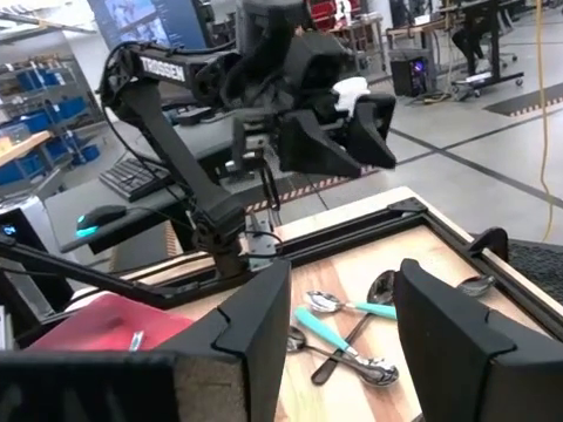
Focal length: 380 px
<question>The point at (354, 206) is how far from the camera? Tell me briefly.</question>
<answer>The point at (354, 206) sits 832 millimetres from the camera.</answer>
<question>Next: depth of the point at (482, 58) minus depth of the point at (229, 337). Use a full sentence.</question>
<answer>With the point at (229, 337) set to zero depth, the point at (482, 58) sits at 4125 millimetres.</answer>
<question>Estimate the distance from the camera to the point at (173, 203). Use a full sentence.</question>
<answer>Seen from the camera, the point at (173, 203) lies at a depth of 1018 millimetres.</answer>
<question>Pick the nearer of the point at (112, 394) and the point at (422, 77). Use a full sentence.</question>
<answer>Looking at the point at (112, 394) and the point at (422, 77), what sits nearer the lens is the point at (112, 394).</answer>
